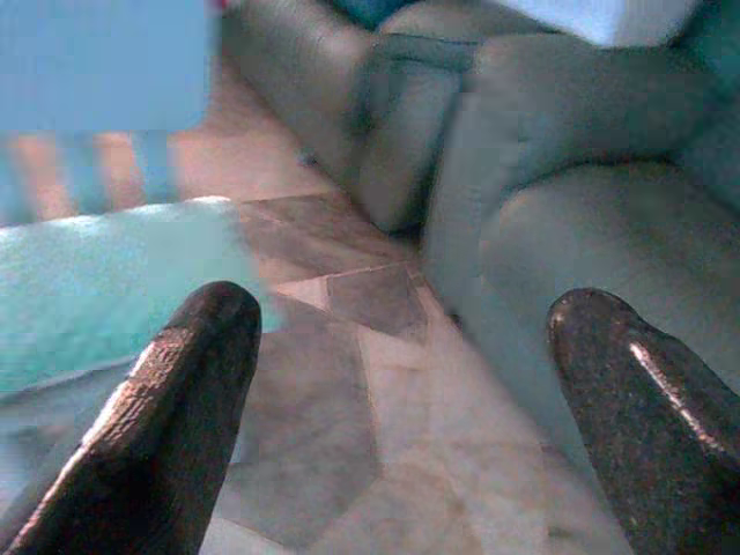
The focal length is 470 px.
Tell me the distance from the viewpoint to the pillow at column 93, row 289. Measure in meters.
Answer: About 0.570 m.
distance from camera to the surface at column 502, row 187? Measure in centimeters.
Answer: About 82.0 cm.
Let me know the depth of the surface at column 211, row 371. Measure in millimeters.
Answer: About 72 mm.
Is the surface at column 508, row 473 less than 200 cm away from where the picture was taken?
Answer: Yes.
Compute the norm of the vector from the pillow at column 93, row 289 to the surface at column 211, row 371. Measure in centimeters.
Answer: About 59.2 cm.
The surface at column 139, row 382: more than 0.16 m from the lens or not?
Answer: No.
